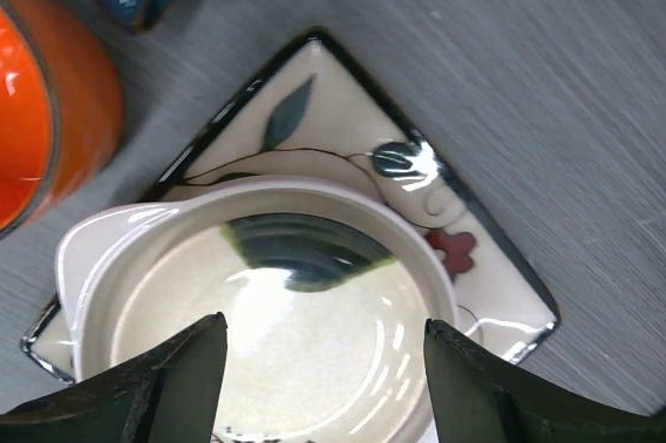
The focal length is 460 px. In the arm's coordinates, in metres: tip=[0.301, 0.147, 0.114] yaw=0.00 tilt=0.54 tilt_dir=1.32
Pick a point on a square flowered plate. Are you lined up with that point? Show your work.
Square flowered plate: pixel (483, 275)
Spot straight below the gripper: (304, 264)
Error right in the image ≈ 0.098 m
Error up in the image ≈ -0.017 m
Image right, in the arm's axes = (cos(yaw), sin(yaw)) = (cos(0.00), sin(0.00)) = (1.000, 0.000)
Image up, in the arm's axes = (-sin(yaw), cos(yaw)) = (0.000, 1.000)
Move = error right × image right + error up × image up = 0.098 × (1.000, 0.000) + (-0.017) × (0.000, 1.000) = (0.098, -0.017) m
New position = tip + move = (0.301, 0.147) + (0.098, -0.017) = (0.399, 0.130) m
Length of the move = √(0.098² + (-0.017)²) = 0.099 m
Lined up (within 0.02 m)? 0.099 ≥ 0.02, so no
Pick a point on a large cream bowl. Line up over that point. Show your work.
Large cream bowl: pixel (273, 346)
Spot straight below the gripper: (304, 264)
Error right in the image ≈ -0.016 m
Error up in the image ≈ -0.045 m
Image right, in the arm's axes = (cos(yaw), sin(yaw)) = (cos(0.00), sin(0.00)) = (1.000, 0.000)
Image up, in the arm's axes = (-sin(yaw), cos(yaw)) = (0.000, 1.000)
Move = error right × image right + error up × image up = -0.016 × (1.000, 0.000) + (-0.045) × (0.000, 1.000) = (-0.016, -0.045) m
New position = tip + move = (0.301, 0.147) + (-0.016, -0.045) = (0.285, 0.102) m
Length of the move = √((-0.016)² + (-0.045)²) = 0.048 m
Already lined up (within 0.02 m)? 0.048 ≥ 0.02, so no
